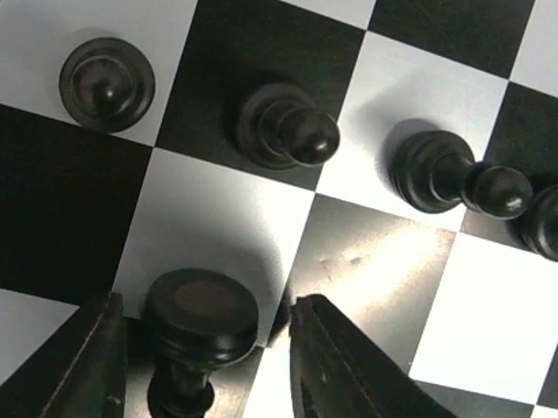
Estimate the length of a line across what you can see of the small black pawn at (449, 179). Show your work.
Actual span ≈ 2.4 cm
Edges: (397, 149), (515, 217)
Span in the image = sqrt((515 - 397)^2 + (217 - 149)^2) = 136 px
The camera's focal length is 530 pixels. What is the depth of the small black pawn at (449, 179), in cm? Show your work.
Distance from the camera = focal length * actual span / span in the image = 530 * 2.4 / 136 = 9.4 cm
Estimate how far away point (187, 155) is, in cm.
9.6
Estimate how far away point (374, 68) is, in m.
0.099
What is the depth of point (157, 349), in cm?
8.8
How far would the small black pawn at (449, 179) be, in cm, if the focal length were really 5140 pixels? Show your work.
Distance from the camera = focal length * actual span / span in the image = 5140 * 2.4 / 136 = 90.7 cm
